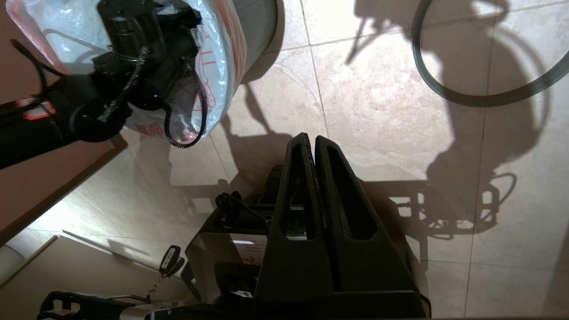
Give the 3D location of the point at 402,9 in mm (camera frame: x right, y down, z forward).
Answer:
(196, -249, 500)

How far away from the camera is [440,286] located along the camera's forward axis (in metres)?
0.85

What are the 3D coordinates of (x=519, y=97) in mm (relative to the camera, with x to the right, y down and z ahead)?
(409, -109, 521)

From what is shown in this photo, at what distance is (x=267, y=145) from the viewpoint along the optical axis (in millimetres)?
755

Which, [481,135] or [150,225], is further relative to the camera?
[150,225]

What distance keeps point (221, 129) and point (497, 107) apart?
59.1 centimetres

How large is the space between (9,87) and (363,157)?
786 mm

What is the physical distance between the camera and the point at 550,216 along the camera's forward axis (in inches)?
24.82

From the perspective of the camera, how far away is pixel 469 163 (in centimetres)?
62.2

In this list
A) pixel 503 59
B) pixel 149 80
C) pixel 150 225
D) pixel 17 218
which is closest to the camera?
pixel 149 80

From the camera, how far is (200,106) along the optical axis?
41.5cm

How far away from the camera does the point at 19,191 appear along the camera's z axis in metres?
0.68

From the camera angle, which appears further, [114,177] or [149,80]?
[114,177]

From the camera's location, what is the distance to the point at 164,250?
120.4cm

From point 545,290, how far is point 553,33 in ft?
2.09

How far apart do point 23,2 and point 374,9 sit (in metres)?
0.49

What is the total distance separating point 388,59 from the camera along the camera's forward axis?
0.55 metres
